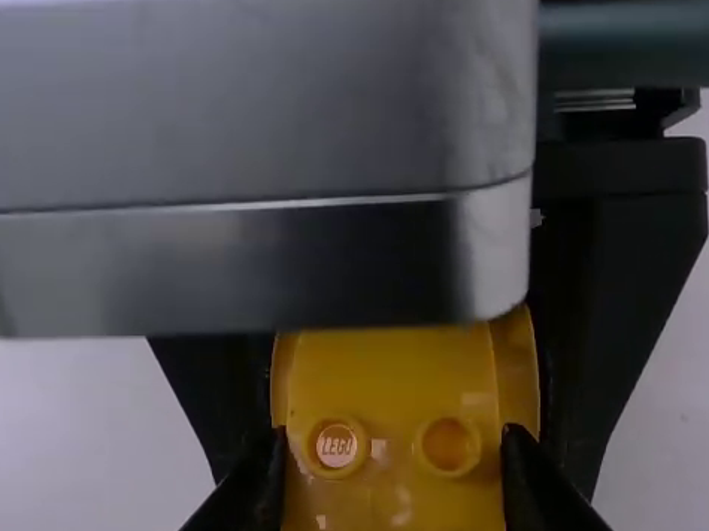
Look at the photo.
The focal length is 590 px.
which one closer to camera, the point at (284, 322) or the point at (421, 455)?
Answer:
point at (284, 322)
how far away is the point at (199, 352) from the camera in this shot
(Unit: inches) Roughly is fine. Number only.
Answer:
4
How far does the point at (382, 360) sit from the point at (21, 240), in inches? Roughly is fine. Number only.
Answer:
2
